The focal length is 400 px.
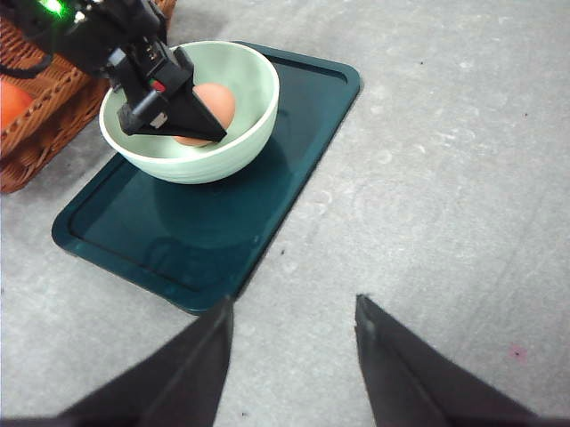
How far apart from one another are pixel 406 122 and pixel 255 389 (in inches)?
9.67

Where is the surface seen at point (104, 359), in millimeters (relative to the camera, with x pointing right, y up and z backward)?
(-120, -94, -258)

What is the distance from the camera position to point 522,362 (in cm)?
23.5

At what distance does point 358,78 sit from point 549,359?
0.27 metres

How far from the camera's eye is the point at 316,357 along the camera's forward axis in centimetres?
24.7

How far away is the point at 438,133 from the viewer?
339 mm

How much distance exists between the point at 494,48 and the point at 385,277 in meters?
0.27

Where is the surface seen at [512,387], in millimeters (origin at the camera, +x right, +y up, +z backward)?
(124, -99, -228)

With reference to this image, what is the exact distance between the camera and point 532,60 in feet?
1.25

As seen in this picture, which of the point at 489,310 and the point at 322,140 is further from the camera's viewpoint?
the point at 322,140

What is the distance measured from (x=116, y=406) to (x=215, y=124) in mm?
258

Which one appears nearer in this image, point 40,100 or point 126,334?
point 126,334

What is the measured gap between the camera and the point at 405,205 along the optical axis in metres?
0.30

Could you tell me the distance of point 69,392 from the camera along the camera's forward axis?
0.25 metres

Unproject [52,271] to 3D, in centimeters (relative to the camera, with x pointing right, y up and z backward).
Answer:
(-17.6, -4.4, -29.7)

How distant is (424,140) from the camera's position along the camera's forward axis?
1.103 feet

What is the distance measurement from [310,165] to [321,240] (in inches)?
2.60

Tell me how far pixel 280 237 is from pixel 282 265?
0.077ft

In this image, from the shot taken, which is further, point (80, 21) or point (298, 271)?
point (298, 271)

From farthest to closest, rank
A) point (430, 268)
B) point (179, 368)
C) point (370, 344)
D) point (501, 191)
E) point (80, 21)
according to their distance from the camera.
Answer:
point (501, 191)
point (430, 268)
point (80, 21)
point (370, 344)
point (179, 368)

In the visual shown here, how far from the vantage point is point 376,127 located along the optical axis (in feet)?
1.15

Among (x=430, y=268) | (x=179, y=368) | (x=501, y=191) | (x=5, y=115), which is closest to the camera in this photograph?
(x=179, y=368)

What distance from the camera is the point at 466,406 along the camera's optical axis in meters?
0.07
